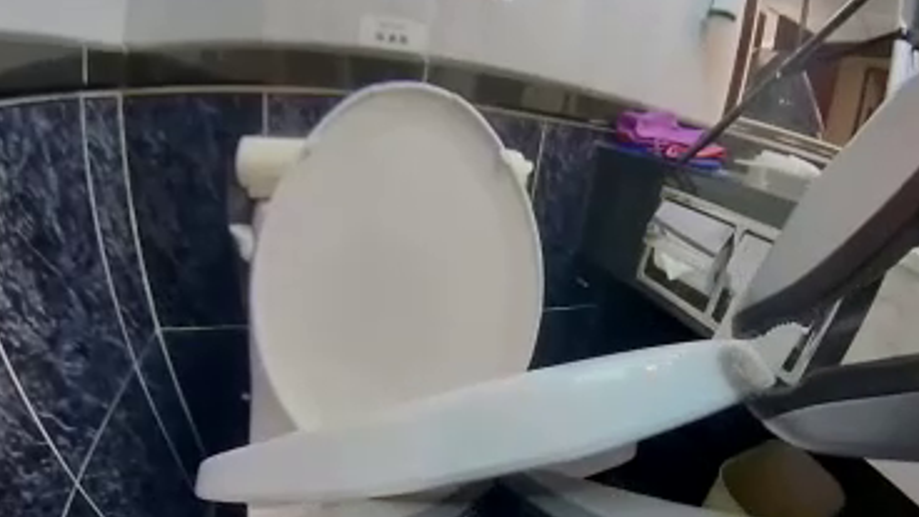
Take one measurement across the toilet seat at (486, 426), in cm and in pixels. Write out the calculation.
Actual span ≈ 2.1 cm
Edge pixels: (478, 385), (496, 478)
Span in pixels = √((496 − 478)² + (478 − 385)²) = 95 px
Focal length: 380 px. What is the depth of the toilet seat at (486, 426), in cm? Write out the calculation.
Distance from the camera = focal length × actual span ÷ span in pixels = 380 × 2.1 ÷ 95 = 8.4 cm
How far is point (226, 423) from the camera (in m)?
0.683
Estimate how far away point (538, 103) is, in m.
0.623
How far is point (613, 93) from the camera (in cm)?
66.4
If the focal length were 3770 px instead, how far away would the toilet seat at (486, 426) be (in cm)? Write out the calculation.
Distance from the camera = focal length × actual span ÷ span in pixels = 3770 × 2.1 ÷ 95 = 83.3 cm
